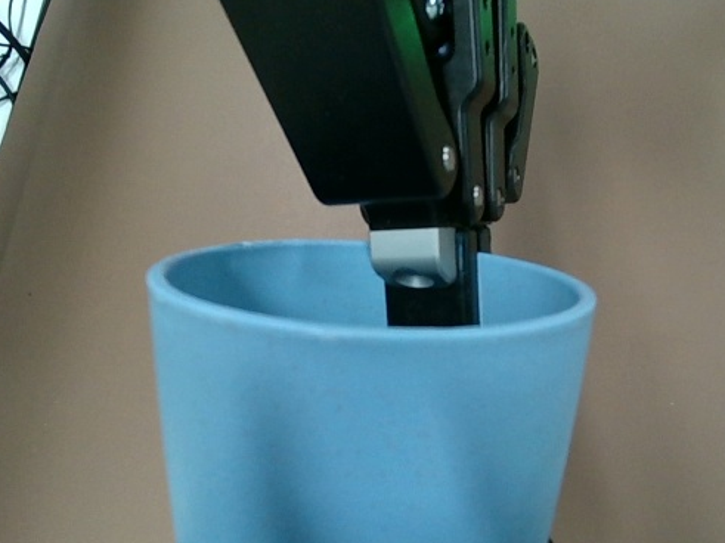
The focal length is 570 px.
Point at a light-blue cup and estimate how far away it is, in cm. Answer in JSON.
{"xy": [366, 469], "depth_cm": 7.6}
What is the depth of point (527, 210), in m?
0.533
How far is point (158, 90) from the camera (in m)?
0.615
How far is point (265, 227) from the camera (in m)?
0.536
